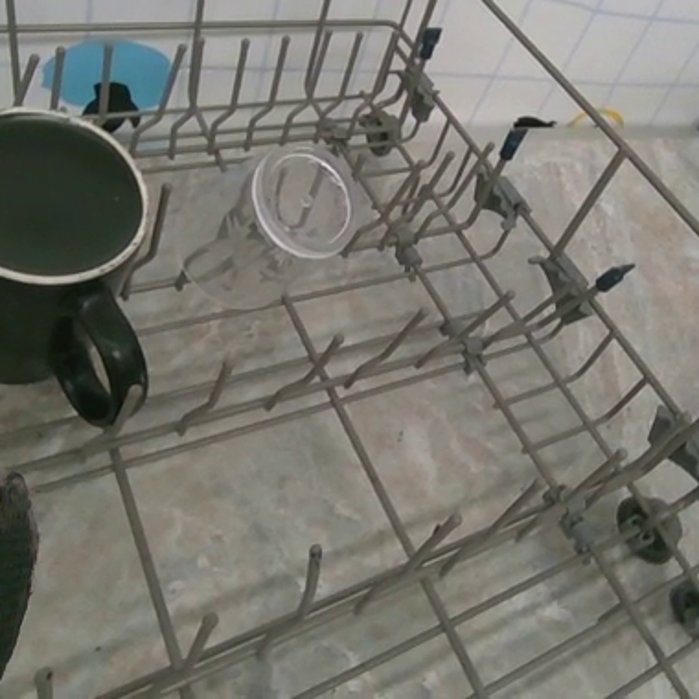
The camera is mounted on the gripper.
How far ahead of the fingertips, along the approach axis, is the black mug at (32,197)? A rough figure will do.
18 centimeters
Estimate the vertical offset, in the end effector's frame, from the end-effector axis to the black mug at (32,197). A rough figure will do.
3 centimeters down
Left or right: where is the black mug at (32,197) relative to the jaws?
left
